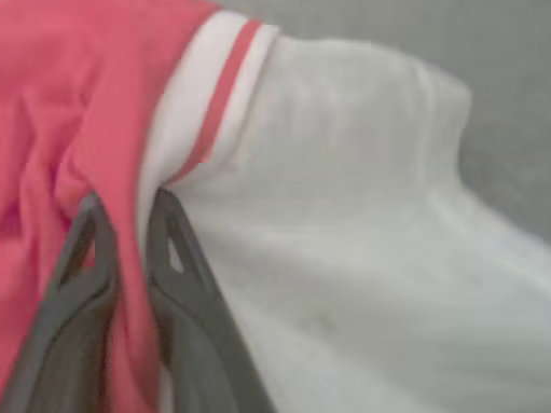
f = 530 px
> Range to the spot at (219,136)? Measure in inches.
4.8
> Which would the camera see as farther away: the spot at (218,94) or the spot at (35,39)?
spot at (35,39)
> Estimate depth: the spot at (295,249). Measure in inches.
5.1
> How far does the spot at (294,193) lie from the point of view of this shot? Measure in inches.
5.2
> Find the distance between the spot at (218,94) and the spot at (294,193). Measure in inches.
1.2
